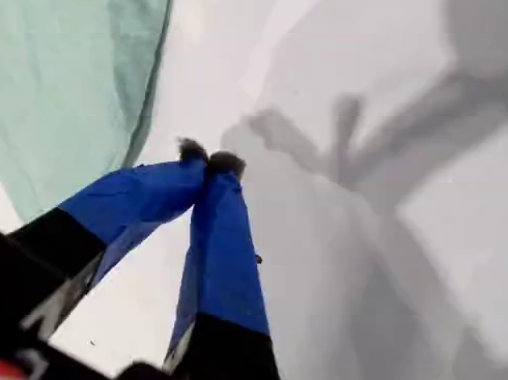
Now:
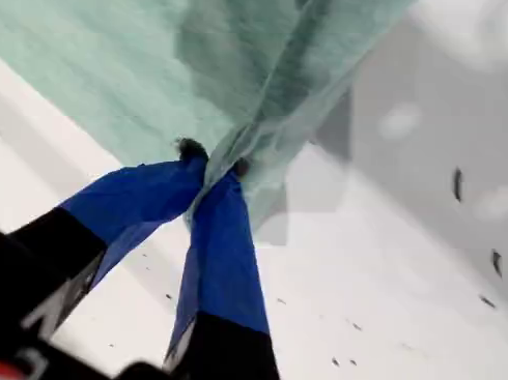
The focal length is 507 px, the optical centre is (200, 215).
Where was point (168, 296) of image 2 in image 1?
hidden
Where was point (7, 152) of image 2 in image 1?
out of view
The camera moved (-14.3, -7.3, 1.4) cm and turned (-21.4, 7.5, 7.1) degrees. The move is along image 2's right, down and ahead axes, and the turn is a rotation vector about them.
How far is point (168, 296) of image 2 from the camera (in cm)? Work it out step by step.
Match in image 1: hidden, so can't triangulate
Estimated depth ≈ 31.7 cm
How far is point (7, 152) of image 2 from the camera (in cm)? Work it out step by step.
Match in image 1: out of view, so can't triangulate
Estimated depth ≈ 35.6 cm
